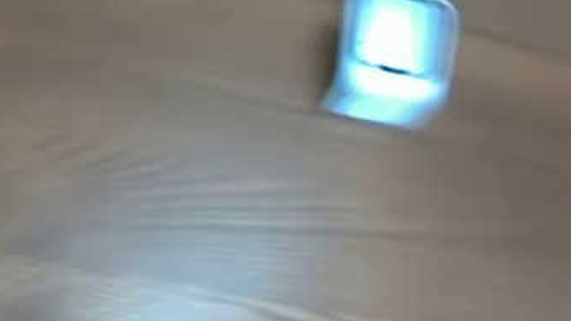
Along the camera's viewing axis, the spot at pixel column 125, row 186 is 50.2 cm out.
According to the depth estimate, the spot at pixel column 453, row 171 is 64.5 cm from the camera.
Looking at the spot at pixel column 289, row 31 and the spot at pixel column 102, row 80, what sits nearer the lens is the spot at pixel column 102, row 80.
